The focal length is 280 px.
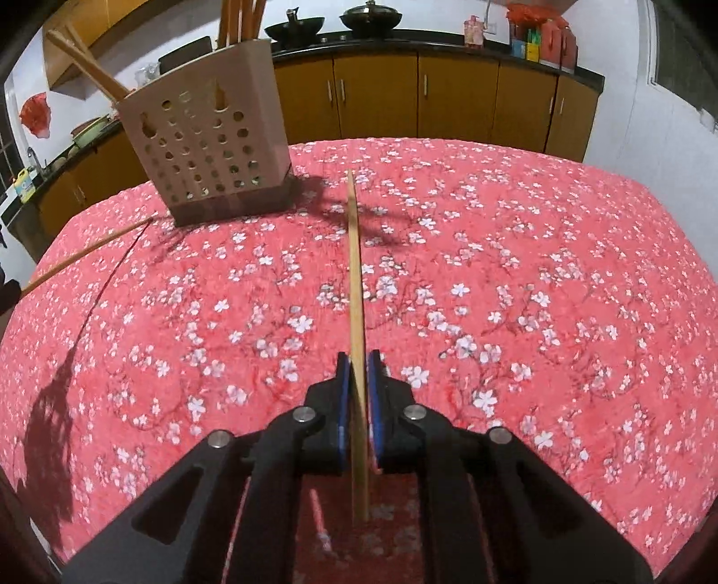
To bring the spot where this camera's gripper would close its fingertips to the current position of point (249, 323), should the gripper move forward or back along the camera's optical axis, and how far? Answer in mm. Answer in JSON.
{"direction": "forward", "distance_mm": 21}

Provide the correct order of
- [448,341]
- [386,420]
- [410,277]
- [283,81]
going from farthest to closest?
[283,81], [410,277], [448,341], [386,420]

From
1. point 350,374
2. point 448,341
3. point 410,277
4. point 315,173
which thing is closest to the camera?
point 350,374

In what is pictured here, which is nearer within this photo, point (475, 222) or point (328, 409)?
point (328, 409)

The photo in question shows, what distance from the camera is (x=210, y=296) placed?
0.543 ft

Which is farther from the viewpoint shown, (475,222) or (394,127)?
(394,127)

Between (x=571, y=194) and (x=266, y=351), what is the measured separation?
338 millimetres

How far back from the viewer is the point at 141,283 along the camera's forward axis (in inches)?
7.16

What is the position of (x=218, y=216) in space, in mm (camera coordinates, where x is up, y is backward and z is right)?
(70, -221, -127)

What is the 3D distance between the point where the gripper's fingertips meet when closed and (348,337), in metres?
0.019

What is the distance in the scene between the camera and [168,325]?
152 millimetres

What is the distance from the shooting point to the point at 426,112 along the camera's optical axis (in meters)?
1.094

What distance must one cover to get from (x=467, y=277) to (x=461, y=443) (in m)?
0.114

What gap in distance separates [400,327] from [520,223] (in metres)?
0.145

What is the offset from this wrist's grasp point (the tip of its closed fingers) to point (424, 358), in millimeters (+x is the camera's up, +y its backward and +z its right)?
(5, -2, 32)

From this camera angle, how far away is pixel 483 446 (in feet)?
0.212

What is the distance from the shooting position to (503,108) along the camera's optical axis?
103.0 cm

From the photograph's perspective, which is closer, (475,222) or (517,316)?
(517,316)

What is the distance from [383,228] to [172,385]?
0.574ft

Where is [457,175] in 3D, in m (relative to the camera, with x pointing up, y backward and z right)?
(0.116, -0.243, 0.099)

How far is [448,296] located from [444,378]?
0.050 metres

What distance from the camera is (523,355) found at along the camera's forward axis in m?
0.125

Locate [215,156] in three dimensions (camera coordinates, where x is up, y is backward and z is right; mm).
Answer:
(107, -175, -111)

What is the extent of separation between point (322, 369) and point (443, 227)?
0.431 feet

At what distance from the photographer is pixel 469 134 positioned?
1173 mm

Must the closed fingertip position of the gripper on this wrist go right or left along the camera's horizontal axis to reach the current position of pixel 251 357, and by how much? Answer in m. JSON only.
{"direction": "left", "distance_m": 0.058}

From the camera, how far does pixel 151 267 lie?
19.2 centimetres
